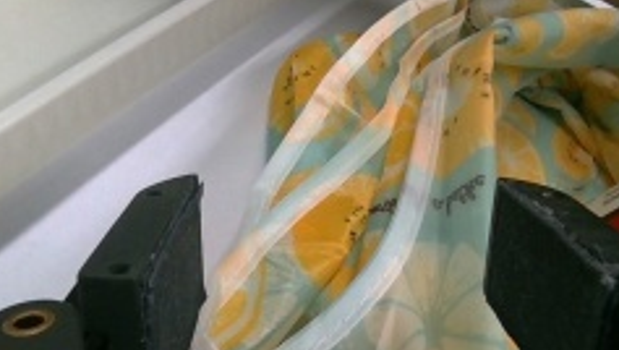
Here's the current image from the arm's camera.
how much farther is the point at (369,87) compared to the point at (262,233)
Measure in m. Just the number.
0.058
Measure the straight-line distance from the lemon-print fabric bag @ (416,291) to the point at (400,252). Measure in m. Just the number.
0.010
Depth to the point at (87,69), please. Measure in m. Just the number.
0.148
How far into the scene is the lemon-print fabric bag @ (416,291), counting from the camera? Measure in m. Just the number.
0.128
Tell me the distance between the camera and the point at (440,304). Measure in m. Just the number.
0.128
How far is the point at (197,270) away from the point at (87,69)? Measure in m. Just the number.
0.077
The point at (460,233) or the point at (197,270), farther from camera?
point at (460,233)
